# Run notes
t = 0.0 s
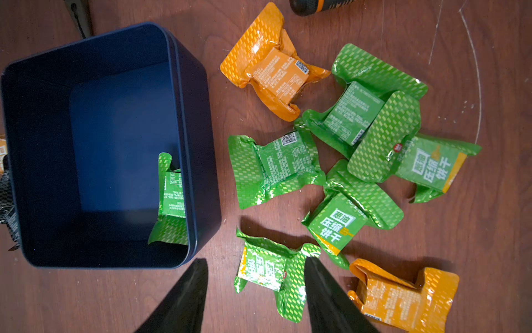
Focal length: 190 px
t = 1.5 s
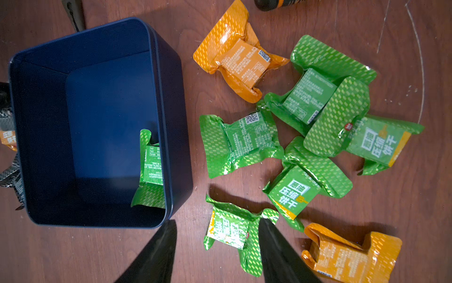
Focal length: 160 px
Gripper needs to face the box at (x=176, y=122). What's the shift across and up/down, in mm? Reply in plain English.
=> Pointing the fingers straight at the box at (x=176, y=122) calls for a shift of 48 millimetres to the left and 28 millimetres up.
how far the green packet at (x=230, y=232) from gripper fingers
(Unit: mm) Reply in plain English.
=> From the end effector fingertips to the green packet at (x=230, y=232) it is 87 millimetres.
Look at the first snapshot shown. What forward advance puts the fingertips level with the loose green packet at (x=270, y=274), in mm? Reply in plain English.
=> For the fingertips to be even with the loose green packet at (x=270, y=274), the arm must advance 49 millimetres.
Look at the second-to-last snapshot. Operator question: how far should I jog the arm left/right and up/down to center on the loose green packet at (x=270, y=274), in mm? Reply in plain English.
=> You point straight at the loose green packet at (x=270, y=274) after moving 9 millimetres to the right and 73 millimetres down.
